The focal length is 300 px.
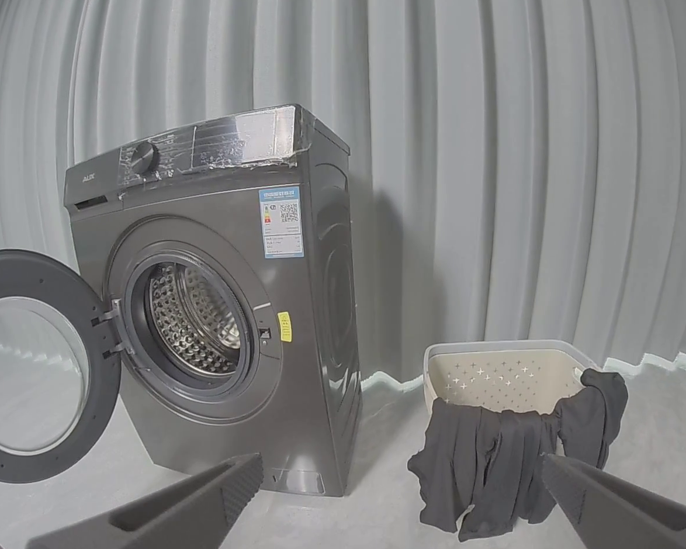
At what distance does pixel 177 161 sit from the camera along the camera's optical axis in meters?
0.49

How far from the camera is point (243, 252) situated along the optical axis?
513 mm

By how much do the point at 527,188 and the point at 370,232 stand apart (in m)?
0.55

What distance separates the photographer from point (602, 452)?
1.251ft

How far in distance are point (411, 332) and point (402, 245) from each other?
0.32m

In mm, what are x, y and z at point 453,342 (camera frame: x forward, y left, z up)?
(1064, -409, -252)

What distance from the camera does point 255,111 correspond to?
45.8 centimetres

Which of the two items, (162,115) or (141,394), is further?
(162,115)

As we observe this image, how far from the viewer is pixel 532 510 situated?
40.9 centimetres

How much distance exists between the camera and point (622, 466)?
520 millimetres

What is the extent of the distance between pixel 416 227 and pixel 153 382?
87.4cm

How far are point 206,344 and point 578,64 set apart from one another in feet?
4.88

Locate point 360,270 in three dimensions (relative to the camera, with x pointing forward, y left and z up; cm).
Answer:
(103.7, -5.8, 1.5)

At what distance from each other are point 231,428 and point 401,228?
0.75m

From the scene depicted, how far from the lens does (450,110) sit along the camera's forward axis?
2.962ft

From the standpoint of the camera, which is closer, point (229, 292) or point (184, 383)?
point (229, 292)

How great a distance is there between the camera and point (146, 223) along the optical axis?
1.810ft

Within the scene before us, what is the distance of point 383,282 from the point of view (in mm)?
1062

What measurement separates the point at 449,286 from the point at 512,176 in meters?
0.44

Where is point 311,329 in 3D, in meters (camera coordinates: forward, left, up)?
(0.522, 0.055, -0.094)
